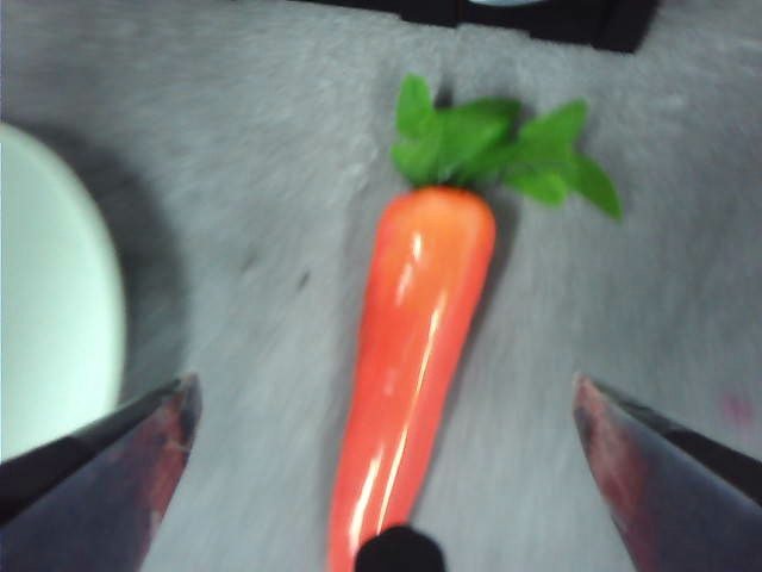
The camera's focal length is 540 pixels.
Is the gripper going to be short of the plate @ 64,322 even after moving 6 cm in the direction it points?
yes
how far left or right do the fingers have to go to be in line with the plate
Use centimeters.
13.1 cm left
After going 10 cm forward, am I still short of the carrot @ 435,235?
no
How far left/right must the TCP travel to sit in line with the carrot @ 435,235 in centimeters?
1.4 cm right
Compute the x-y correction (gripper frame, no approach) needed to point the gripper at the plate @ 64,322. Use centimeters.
13.1 cm left, 2.0 cm down
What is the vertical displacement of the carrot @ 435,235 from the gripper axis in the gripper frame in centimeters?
2.6 cm up
